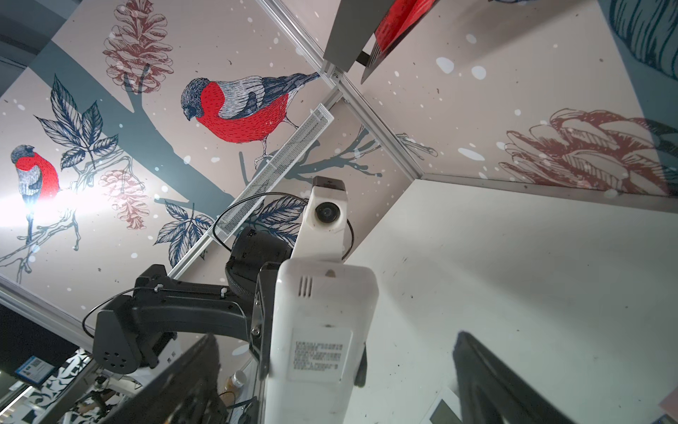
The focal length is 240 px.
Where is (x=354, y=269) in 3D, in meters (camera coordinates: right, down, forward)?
(0.008, 0.030, 0.126)

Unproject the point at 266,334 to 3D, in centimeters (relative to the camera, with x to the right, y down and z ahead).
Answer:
(-4.5, 7.3, 14.8)

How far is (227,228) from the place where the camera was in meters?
0.688

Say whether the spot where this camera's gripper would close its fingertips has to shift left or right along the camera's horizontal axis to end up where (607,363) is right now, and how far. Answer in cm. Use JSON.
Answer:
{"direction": "right", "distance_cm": 25.1}

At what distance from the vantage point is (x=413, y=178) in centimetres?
80.7

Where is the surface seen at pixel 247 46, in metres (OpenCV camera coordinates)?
(-0.255, -0.427, 0.672)

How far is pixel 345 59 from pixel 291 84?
1.614 feet

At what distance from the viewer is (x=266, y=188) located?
69.9 centimetres

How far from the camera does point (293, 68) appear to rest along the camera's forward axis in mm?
702

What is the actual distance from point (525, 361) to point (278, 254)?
0.304 metres

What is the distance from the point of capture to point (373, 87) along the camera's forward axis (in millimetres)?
640

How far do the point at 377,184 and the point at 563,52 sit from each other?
563 mm

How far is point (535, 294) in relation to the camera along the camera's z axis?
0.989 ft

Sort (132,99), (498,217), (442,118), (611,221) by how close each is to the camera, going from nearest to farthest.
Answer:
1. (611,221)
2. (498,217)
3. (442,118)
4. (132,99)

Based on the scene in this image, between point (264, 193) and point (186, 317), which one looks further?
point (264, 193)

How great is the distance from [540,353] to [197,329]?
423mm

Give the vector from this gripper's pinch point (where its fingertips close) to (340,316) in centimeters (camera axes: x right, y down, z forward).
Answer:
(0.2, 0.1, 2.6)

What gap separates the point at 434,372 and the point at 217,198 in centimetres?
68.2

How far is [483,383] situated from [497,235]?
392 mm

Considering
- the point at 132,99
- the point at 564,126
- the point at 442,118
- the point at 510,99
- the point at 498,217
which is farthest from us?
the point at 132,99

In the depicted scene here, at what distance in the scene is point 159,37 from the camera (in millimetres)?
631

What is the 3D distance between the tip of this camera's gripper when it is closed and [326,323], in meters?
0.028

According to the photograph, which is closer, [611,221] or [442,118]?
[611,221]

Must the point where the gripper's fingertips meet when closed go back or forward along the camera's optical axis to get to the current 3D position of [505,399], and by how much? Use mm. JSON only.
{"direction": "back", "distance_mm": 28}

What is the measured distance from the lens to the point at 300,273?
0.394ft

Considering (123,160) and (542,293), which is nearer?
(542,293)

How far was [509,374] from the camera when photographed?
7.1cm
